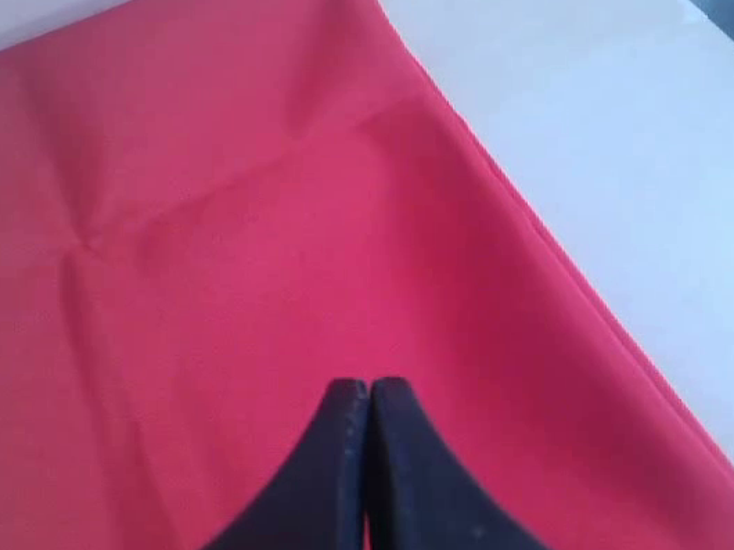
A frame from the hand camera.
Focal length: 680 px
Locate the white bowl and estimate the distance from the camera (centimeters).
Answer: I can't see the white bowl here.
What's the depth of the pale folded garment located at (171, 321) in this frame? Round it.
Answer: No pale folded garment in view, so I can't say.
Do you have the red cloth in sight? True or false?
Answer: true
